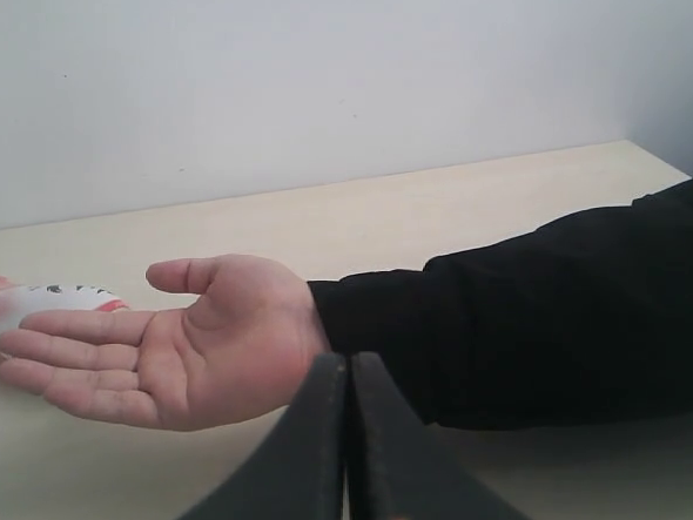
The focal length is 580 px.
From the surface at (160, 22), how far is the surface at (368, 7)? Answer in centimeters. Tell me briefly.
Best guess: 21.3 cm.
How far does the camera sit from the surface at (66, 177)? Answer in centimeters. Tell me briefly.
Looks like 64.3 cm.
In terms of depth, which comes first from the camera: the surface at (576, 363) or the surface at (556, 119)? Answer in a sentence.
The nearer one is the surface at (576, 363).
